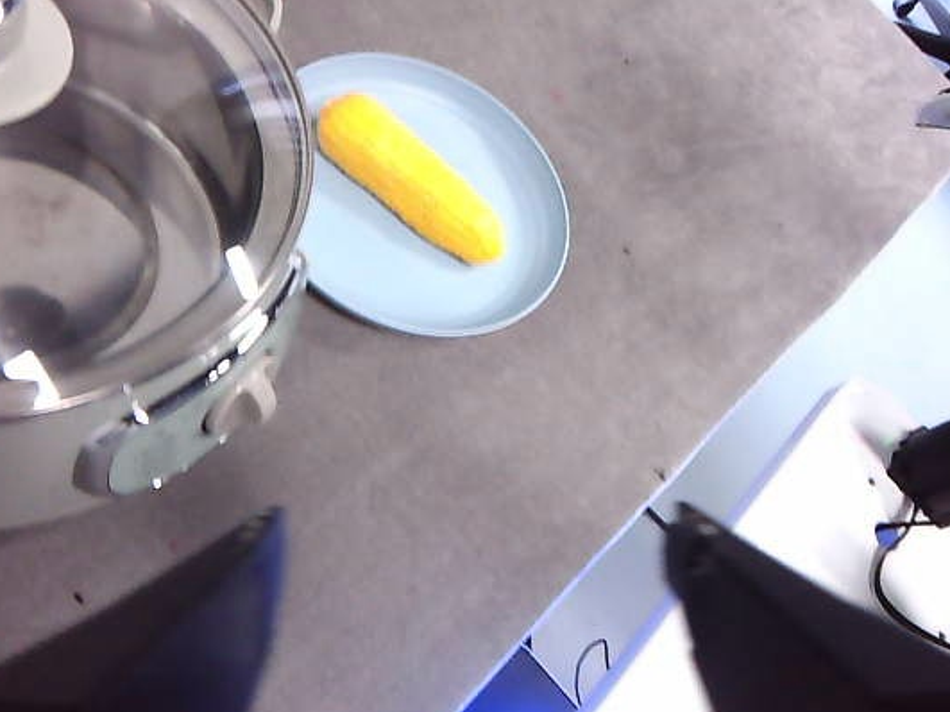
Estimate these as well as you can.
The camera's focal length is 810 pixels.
Prompt: Given that the lid won't move, must the corn go left or right to reach it?
Response: left

Prompt: Is the corn narrower than 0.83 inches or not? (Y/N)
Response: N

